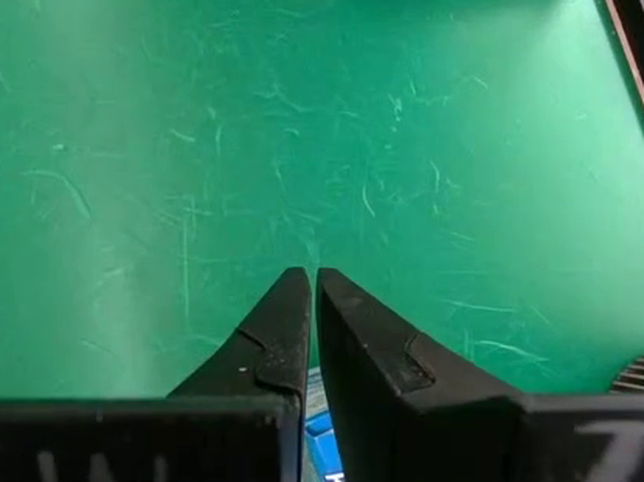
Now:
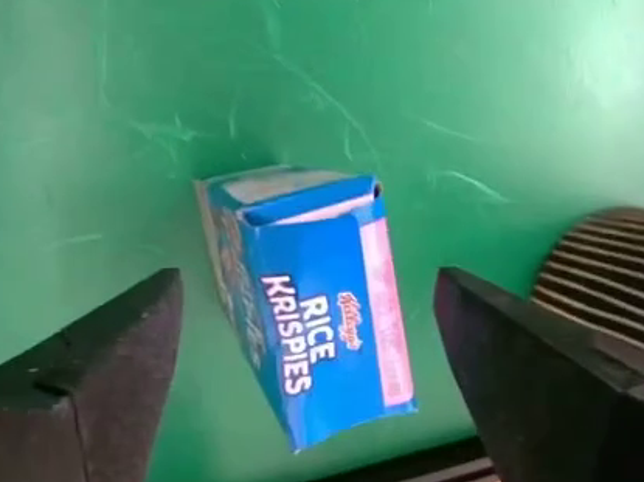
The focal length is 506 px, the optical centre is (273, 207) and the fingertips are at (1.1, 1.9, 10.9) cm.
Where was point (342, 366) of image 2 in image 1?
out of view
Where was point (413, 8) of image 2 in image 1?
[421, 213]
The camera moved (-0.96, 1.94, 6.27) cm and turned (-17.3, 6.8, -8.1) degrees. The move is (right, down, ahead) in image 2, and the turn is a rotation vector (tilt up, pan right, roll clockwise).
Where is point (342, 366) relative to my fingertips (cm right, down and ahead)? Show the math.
Match in image 1: out of view, so can't triangulate
Depth by eye: about 12.8 cm
Right of the camera = (x - centre x) * depth / focal length = (342 - 273) * 12.8 / 506 = 1.7 cm
Down from the camera = (y - centre y) * depth / focal length = (366 - 207) * 12.8 / 506 = 4.0 cm
Offset = (right, down, depth) - fingertips = (1.7, 4.0, 12.8) - (1.1, 1.9, 10.9) = (0.6, 2.1, 1.9) cm
Between the fingers? no
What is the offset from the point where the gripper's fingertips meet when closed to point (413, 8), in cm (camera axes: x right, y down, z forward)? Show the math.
Match in image 1: (421, 213)
Lens distortion: small
Without the rotation = (421, 213) rotated by (17.3, -6.8, 8.1) degrees = (370, 76)
Parallax in y = 76 - 8 = 68 px
Pixels from centre = 76 - 207 = -131 px
Depth = (focal length * move down - pixels from centre * move ahead) / parallax = (506 * 1.94 - (-131) * 6.27) / 68 = (981.64 - (-821.37)) / 68 = 1803.01 / 68 = 26.5 cm
Right of the camera = (x - centre x) * depth / focal length = (413 - 273) * 26.5 / 506 = 7.3 cm
Down from the camera = (y - centre y) * depth / focal length = (8 - 207) * 26.5 / 506 = -10.4 cm
Offset = (right, down, depth) - fingertips = (7.3, -10.4, 26.5) - (1.1, 1.9, 10.9) = (6.2, -12.3, 15.6) cm
Between the fingers? no
